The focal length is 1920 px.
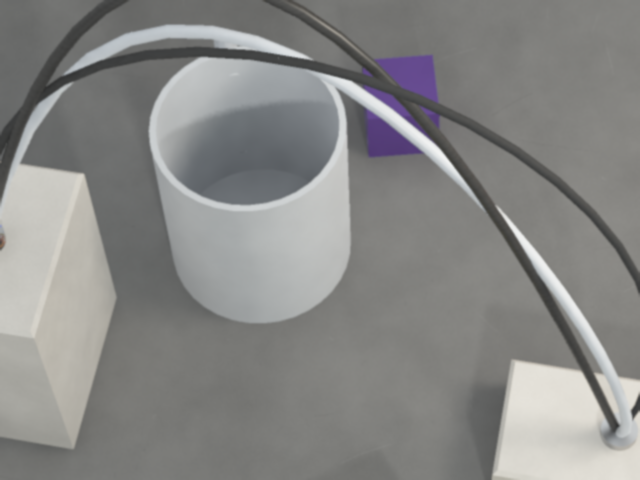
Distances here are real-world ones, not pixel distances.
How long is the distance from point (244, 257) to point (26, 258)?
0.362 feet

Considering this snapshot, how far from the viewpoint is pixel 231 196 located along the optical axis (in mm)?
987

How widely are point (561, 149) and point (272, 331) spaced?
0.182 meters

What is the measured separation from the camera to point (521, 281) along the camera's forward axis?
0.961 meters

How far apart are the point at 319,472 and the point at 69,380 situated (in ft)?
0.415

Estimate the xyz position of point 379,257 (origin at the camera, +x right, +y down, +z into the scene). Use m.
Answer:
(0.030, 0.009, 0.971)

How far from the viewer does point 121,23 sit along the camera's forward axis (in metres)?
1.049

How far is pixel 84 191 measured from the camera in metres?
0.865

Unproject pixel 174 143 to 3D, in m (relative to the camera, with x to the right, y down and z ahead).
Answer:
(-0.070, -0.047, 0.927)

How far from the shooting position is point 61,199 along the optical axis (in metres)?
0.851

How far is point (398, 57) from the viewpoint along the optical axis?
98.7cm

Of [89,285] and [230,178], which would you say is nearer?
[89,285]

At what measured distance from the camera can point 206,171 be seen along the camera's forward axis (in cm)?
97.7

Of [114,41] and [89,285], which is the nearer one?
[114,41]

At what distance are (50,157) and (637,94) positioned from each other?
12.26 inches

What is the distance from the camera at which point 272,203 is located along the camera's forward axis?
2.825ft

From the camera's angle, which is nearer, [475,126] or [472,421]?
[475,126]
